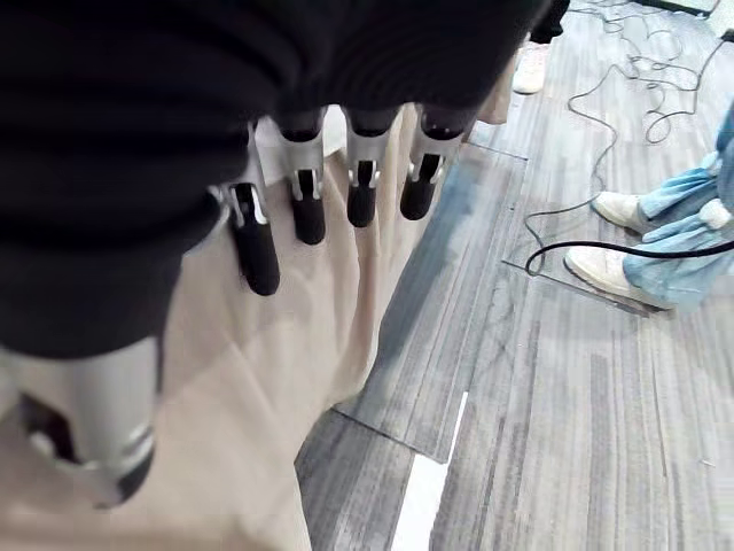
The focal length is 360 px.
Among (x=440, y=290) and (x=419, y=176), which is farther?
(x=440, y=290)

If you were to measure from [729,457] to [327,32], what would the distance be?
85.2cm

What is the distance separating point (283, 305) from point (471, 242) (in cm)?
73.1

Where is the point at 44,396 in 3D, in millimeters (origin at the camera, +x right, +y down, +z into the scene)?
(-57, 18, 65)

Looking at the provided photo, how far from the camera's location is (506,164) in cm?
104.6

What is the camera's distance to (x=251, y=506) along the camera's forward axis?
170 millimetres

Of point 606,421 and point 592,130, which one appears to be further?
point 592,130

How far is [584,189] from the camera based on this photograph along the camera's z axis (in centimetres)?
100.0

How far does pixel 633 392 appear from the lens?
2.077 feet

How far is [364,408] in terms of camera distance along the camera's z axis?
1.902ft

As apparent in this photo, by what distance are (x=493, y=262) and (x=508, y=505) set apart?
482 mm

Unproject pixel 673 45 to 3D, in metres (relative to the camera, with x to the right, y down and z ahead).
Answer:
(1.677, -1.334, 1.886)

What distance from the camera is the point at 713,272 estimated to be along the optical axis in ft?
2.210

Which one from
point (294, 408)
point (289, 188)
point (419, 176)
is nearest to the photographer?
point (419, 176)

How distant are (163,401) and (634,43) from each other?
2.631 m

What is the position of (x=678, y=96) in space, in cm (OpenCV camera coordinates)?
(130.5, -81.1, 145.6)

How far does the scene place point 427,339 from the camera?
667mm

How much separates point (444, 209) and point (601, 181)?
20.00 inches

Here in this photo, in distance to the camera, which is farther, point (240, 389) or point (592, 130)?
point (592, 130)

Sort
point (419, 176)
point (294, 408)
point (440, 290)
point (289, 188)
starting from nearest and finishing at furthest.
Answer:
point (419, 176) < point (289, 188) < point (294, 408) < point (440, 290)

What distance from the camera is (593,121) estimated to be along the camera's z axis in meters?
1.261

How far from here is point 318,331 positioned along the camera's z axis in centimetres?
22.2

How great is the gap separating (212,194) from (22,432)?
0.083 metres
